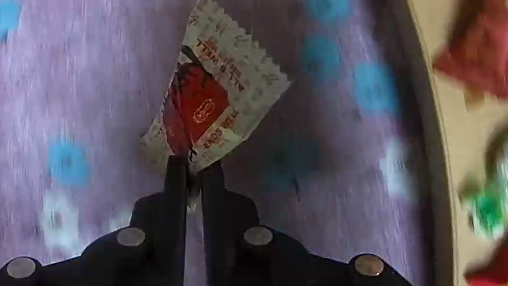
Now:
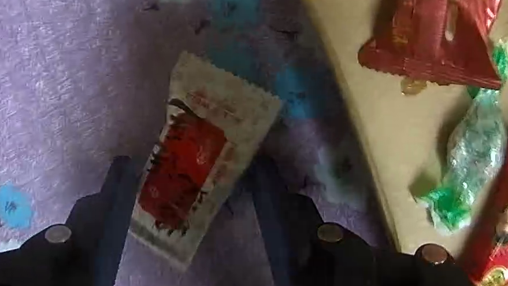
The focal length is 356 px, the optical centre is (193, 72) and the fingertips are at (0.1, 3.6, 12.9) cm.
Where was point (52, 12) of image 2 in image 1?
out of view
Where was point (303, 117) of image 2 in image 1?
[377, 111]
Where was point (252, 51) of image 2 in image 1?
[338, 43]
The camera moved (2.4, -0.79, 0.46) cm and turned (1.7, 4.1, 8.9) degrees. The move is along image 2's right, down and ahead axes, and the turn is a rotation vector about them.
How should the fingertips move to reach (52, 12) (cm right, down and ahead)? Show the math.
Same point in image 1: out of view, so can't triangulate
Depth: about 15.4 cm
Right of the camera: about -6.6 cm
Down from the camera: about -2.8 cm
From the fingertips = (right, down, depth) - fingertips = (-6.6, -2.8, 15.4) - (0.1, 3.6, 12.9) = (-6.7, -6.4, 2.5) cm
Would the fingertips close on that exact spot? no
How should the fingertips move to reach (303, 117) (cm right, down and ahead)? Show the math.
Same point in image 1: (377, 111)
Lens distortion: too large to triangulate
Depth: about 12.4 cm
Right of the camera: about 4.0 cm
Down from the camera: about 1.6 cm
From the fingertips = (right, down, depth) - fingertips = (4.0, 1.6, 12.4) - (0.1, 3.6, 12.9) = (3.9, -2.0, -0.5) cm
Would the fingertips close on that exact spot? no
